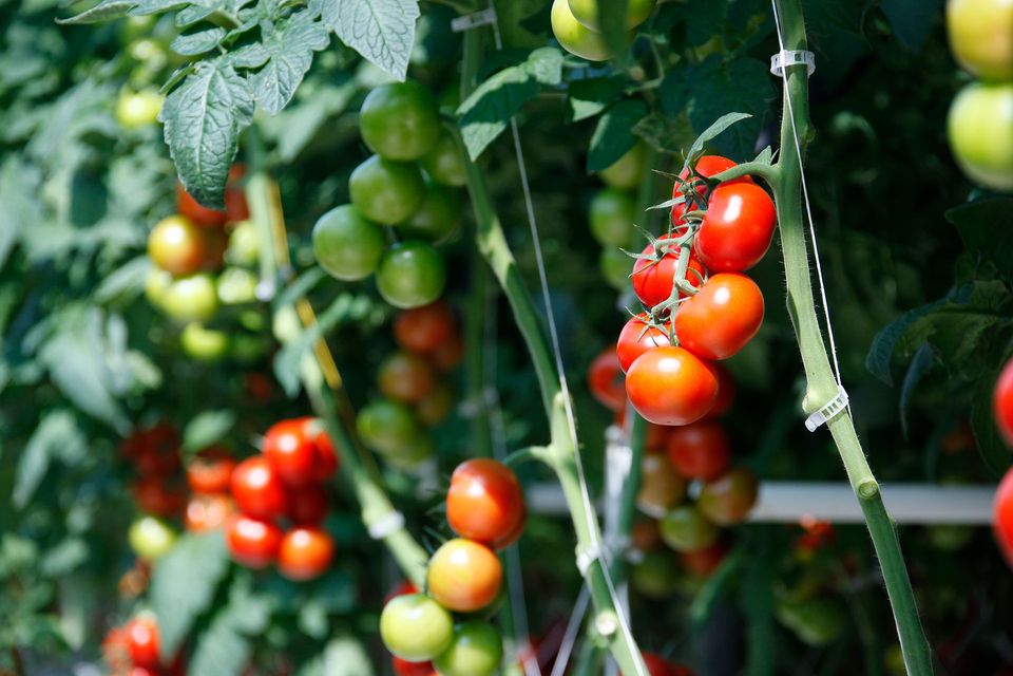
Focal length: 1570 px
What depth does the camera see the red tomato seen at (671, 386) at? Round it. 39 inches
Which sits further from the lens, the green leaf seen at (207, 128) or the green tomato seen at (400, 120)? the green tomato
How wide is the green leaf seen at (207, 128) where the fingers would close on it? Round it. 2 inches
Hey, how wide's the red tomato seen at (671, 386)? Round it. 2 inches
